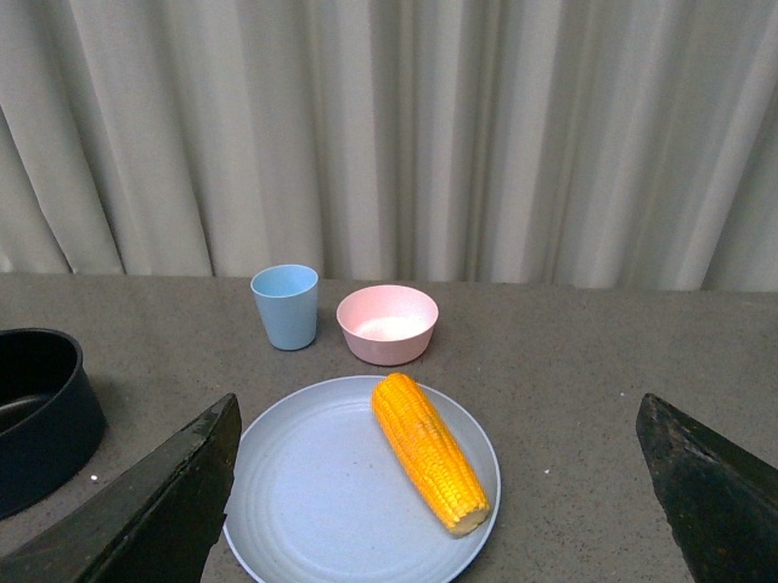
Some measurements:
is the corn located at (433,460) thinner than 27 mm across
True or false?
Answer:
False.
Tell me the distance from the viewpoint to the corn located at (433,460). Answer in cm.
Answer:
Depth: 37.8 cm.
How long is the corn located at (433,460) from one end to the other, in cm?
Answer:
15.1 cm end to end.
